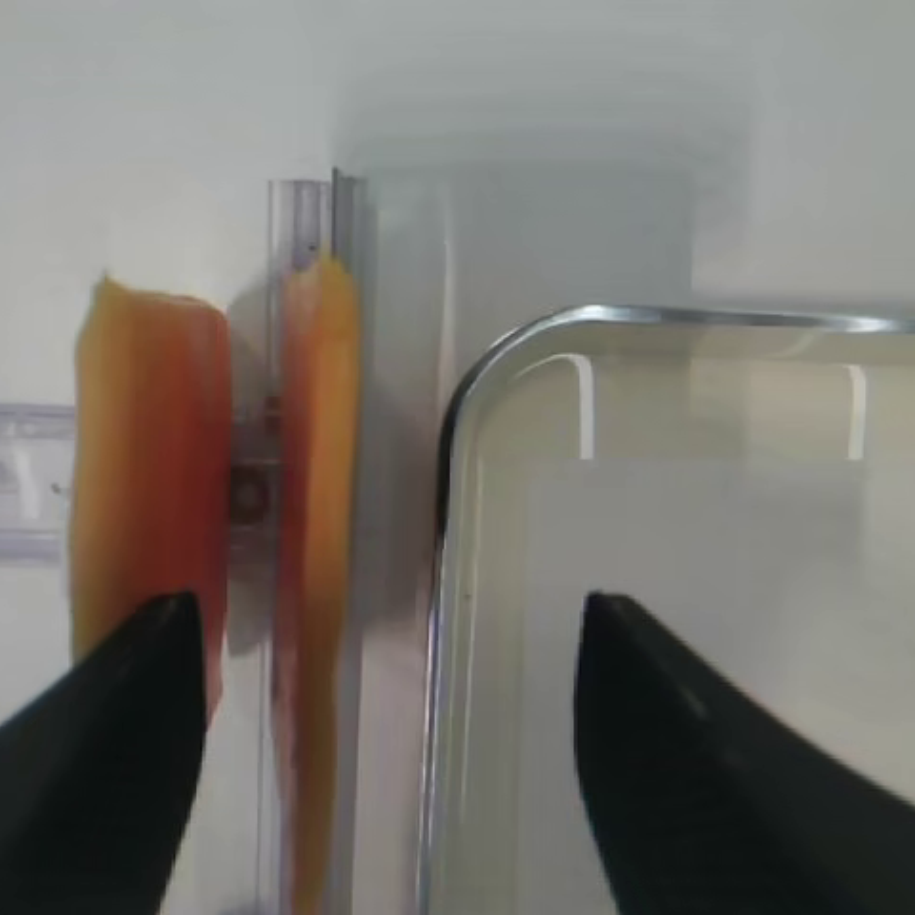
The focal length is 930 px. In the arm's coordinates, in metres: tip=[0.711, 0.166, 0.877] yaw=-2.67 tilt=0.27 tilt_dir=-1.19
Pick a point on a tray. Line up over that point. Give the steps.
Tray: at (774, 477)
Going straight down, the gripper lands at: (377, 503)
Error right in the picture: about 0.088 m
Error up in the picture: about 0.005 m
Picture right, in the arm's axes = (cos(yaw), sin(yaw)) = (cos(-2.67), sin(-2.67)) = (-0.891, -0.454)
Picture up, in the arm's axes = (-sin(yaw), cos(yaw)) = (0.454, -0.891)
Move = error right * picture right + error up * picture up = 0.088 * (-0.891, -0.454) + 0.005 * (0.454, -0.891) = (-0.076, -0.044) m
New position = tip + move = (0.711, 0.166) + (-0.076, -0.044) = (0.635, 0.122) m
Length of the move = sqrt((-0.076)^2 + (-0.044)^2) = 0.088 m
Lined up already (within 0.02 m)? 0.088 >= 0.02, so no
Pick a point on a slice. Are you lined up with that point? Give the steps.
Slice: at (151, 456)
Going straight down, the gripper lands at: (377, 503)
Error right in the picture: about -0.031 m
Error up in the picture: about 0.023 m
Picture right, in the arm's axes = (cos(yaw), sin(yaw)) = (cos(-2.67), sin(-2.67)) = (-0.891, -0.454)
Picture up, in the arm's axes = (-sin(yaw), cos(yaw)) = (0.454, -0.891)
Move = error right * picture right + error up * picture up = -0.031 * (-0.891, -0.454) + 0.023 * (0.454, -0.891) = (0.038, -0.006) m
New position = tip + move = (0.711, 0.166) + (0.038, -0.006) = (0.749, 0.160) m
Length of the move = sqrt(0.038^2 + (-0.006)^2) = 0.038 m
Lined up (within 0.02 m)? 0.038 >= 0.02, so no
